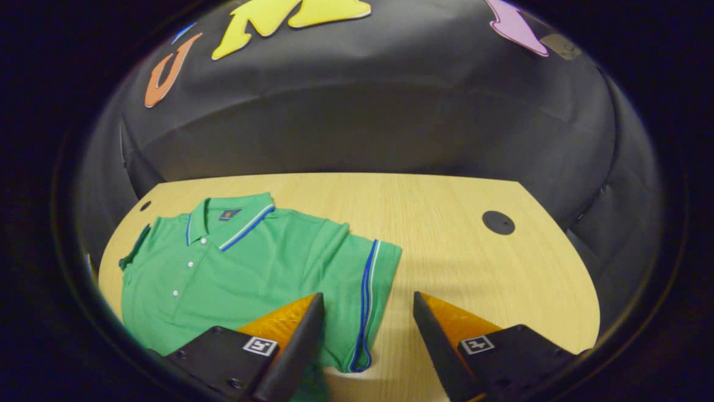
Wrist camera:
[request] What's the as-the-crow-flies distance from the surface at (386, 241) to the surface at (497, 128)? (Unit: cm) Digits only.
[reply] 31.1
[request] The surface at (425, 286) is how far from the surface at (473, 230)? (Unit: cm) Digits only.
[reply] 11.6
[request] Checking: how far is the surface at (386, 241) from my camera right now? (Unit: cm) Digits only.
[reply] 21.6
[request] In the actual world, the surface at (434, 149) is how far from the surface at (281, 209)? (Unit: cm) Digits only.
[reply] 28.9
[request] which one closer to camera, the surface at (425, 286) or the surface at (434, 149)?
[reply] surface at (425, 286)
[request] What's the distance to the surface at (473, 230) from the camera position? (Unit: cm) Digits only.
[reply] 21.9
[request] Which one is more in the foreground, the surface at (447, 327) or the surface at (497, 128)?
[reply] surface at (447, 327)
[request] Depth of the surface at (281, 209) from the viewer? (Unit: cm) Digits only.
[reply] 28.0
